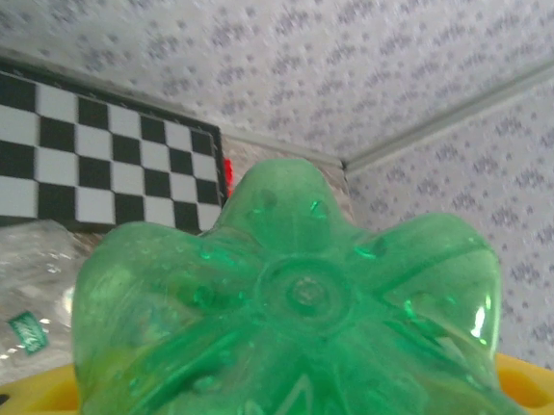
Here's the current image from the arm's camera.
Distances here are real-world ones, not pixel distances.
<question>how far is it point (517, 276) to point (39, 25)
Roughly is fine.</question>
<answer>88 cm</answer>
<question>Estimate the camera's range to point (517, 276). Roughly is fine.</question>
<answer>73 cm</answer>
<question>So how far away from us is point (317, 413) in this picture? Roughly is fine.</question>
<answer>6 cm</answer>
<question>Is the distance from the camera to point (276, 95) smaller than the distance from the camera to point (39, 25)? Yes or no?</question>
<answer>no</answer>
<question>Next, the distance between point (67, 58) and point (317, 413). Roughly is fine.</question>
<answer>56 cm</answer>
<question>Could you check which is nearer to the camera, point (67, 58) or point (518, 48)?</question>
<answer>point (67, 58)</answer>
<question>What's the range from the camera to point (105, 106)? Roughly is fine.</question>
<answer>48 cm</answer>
